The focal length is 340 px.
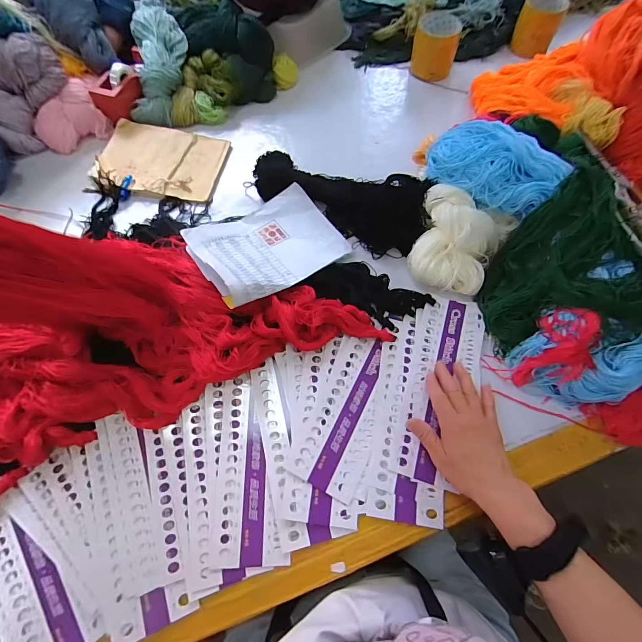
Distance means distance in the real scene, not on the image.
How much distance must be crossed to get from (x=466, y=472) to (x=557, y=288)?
0.826 ft

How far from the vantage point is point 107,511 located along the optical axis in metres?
0.386

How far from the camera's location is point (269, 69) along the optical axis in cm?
66.1

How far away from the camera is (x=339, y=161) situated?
0.613m

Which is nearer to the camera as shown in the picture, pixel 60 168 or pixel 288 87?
pixel 60 168

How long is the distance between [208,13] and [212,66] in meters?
0.099

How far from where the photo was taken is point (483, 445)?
360mm

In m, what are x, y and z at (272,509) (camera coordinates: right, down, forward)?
(-0.055, 0.213, 0.387)

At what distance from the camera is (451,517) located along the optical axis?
15.21 inches

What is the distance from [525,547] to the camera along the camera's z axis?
0.319m

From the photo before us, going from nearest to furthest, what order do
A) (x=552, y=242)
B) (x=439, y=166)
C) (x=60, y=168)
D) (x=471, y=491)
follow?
(x=471, y=491), (x=552, y=242), (x=439, y=166), (x=60, y=168)

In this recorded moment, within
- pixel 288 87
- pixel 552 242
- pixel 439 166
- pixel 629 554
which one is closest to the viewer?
pixel 552 242

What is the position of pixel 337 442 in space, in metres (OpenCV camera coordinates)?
(0.019, 0.147, 0.412)

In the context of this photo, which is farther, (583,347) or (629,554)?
(629,554)

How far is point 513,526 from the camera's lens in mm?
327

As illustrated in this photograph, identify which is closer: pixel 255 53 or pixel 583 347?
pixel 583 347

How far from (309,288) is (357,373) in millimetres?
134

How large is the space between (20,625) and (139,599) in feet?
0.399

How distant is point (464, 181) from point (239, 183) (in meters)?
0.365

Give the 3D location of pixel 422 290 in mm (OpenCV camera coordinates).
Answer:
(146, -44, 494)

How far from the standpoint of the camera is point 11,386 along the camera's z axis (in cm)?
42.1

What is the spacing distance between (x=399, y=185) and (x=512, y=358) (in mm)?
298

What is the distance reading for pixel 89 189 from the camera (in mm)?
599
